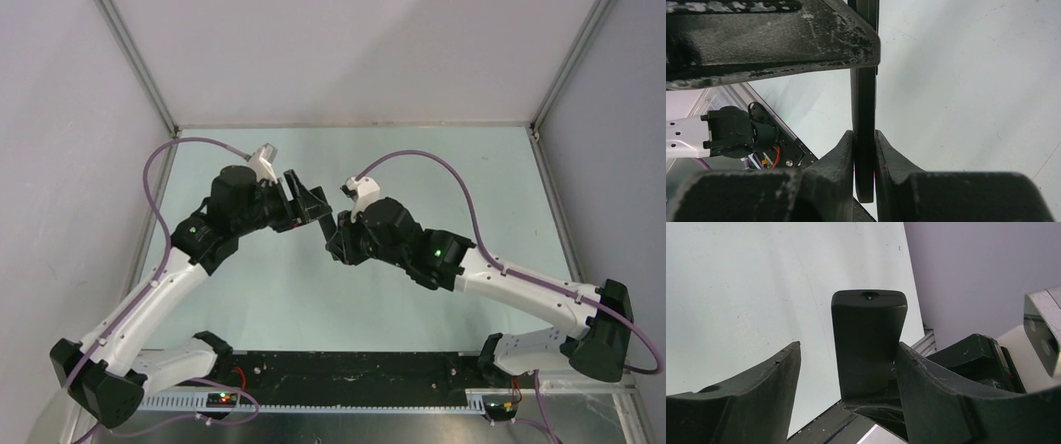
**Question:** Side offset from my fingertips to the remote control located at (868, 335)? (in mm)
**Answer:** right: 12 mm

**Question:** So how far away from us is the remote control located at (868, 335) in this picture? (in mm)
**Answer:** 133 mm

